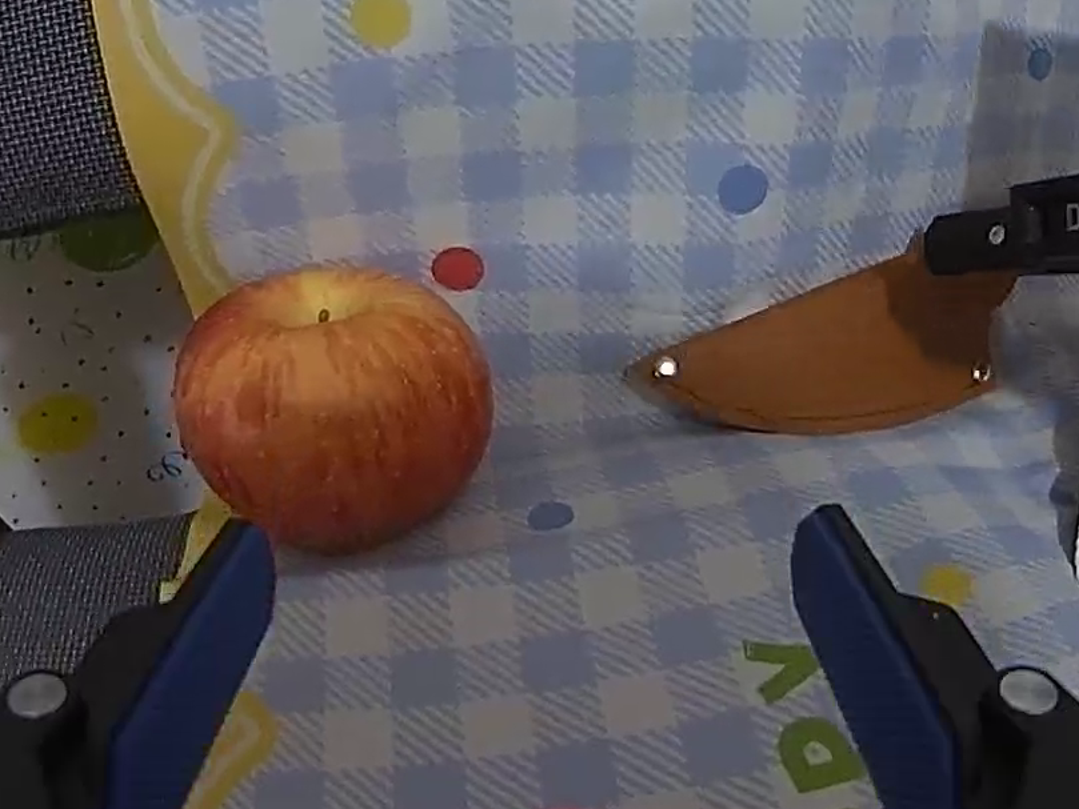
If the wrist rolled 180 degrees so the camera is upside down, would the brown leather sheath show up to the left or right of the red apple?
left
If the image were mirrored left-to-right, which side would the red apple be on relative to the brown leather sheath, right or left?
right
